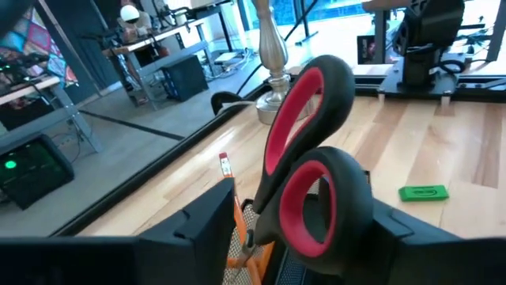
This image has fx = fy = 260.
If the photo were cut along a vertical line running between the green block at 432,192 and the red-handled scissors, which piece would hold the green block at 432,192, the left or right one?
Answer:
right
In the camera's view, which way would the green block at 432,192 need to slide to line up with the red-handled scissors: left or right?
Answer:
left
